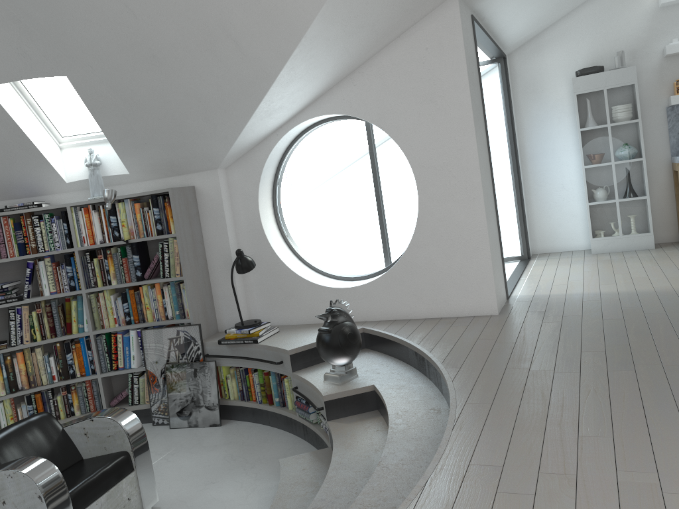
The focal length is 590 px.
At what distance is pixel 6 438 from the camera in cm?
343

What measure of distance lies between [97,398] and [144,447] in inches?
73.5

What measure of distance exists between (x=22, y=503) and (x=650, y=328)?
3704 mm

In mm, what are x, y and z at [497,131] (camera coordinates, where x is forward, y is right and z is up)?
(28173, 7580, 5051)

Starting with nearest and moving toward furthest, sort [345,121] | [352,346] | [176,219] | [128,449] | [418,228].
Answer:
[128,449]
[352,346]
[418,228]
[176,219]
[345,121]

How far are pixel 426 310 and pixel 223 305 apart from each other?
1878mm

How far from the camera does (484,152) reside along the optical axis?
4.74m

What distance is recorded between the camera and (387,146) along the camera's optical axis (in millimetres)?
41958

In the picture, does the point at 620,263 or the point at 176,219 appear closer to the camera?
the point at 176,219

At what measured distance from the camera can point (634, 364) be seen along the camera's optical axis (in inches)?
122

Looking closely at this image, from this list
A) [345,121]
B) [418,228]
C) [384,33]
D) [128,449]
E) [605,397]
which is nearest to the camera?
[605,397]

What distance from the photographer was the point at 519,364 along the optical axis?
3.35m

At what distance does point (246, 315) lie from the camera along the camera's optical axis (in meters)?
5.39

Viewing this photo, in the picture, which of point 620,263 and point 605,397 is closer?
point 605,397

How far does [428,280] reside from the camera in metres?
4.73

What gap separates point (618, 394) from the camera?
9.02ft

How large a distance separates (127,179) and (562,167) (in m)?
4.92

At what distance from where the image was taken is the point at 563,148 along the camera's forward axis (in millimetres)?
7015

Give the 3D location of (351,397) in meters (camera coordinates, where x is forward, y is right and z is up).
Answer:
(3.86, 0.08, -1.05)

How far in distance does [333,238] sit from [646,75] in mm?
19413

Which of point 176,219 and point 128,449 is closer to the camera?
point 128,449

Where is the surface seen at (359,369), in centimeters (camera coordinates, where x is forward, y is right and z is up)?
(427, 14, -96)

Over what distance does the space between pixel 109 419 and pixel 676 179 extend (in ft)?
20.3
